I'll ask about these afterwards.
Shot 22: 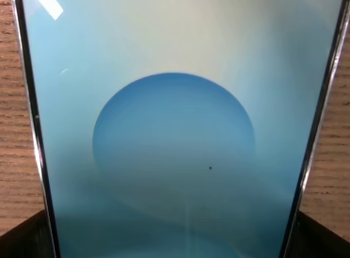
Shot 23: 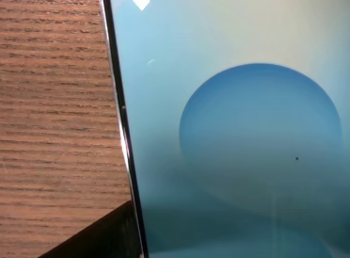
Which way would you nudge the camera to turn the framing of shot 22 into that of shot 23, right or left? left
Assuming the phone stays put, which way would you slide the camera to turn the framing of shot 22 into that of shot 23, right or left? left
